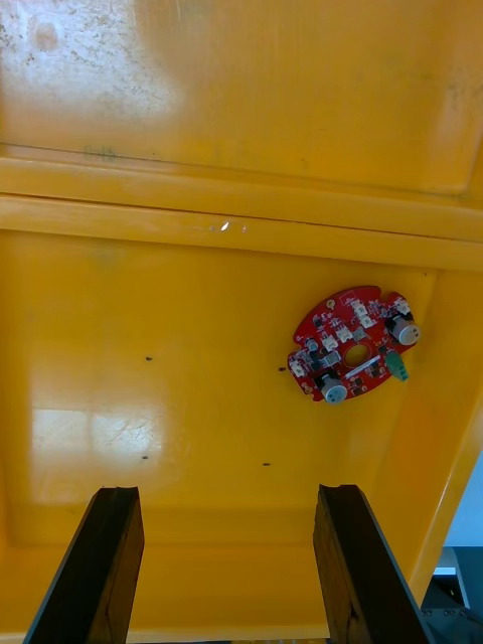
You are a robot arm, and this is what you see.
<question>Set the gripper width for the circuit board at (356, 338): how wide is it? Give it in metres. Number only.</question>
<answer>0.087</answer>
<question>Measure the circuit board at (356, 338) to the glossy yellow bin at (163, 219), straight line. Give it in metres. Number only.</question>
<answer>0.158</answer>
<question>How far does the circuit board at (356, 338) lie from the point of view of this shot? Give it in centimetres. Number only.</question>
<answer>26.9</answer>
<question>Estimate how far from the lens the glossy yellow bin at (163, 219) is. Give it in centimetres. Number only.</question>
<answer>18.0</answer>
